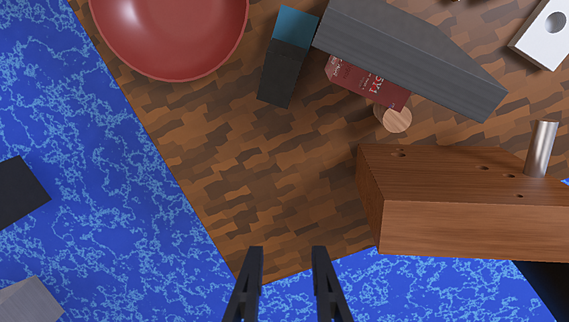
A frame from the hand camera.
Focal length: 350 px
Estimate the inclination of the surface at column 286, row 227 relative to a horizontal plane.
0°

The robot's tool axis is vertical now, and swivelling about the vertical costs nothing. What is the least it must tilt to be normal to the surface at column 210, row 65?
56°

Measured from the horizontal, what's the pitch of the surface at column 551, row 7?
0°

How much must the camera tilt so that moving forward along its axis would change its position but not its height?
70°

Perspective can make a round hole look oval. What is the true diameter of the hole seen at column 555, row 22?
2 cm

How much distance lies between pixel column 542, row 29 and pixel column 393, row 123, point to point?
20 cm

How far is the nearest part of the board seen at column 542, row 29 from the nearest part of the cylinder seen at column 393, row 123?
14 cm

